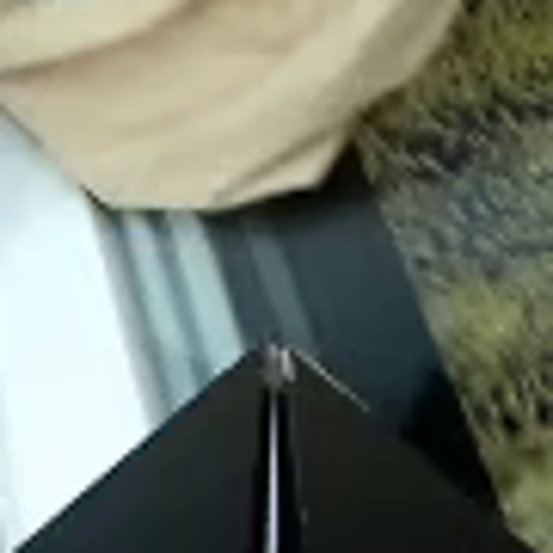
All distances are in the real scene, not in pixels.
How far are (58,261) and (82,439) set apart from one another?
8.5 cm

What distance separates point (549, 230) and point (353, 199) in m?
0.081

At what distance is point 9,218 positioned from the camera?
621mm

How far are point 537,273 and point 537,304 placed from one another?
11mm

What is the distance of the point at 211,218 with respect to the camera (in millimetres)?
552

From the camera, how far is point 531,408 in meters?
0.438

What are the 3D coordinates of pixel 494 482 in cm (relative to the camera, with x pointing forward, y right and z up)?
(43.6, 6.7, -6.3)

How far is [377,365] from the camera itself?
47.8 centimetres

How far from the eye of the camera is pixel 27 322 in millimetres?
589

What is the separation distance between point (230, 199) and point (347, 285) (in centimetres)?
6.3

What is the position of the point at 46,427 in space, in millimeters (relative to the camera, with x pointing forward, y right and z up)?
(561, -92, -60)

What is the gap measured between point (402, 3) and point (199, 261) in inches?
5.24

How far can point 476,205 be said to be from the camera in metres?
0.479

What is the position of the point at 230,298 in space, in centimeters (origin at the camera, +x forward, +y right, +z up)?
(52.9, -1.7, -0.8)

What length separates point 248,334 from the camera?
51.7 centimetres

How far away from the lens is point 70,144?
0.589 metres

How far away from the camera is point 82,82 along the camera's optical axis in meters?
0.585

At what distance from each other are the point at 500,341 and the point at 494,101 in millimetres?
90
